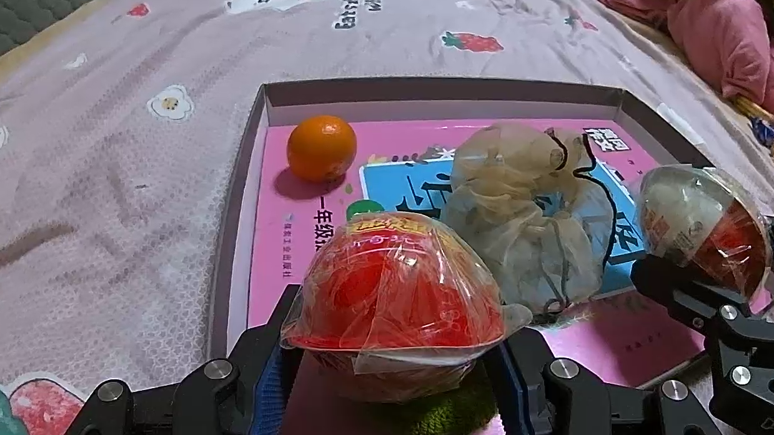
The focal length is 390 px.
open gripper how much for the orange @ column 323, row 142? No need to be exact. Tell me briefly.
Somewhere near 4 cm.
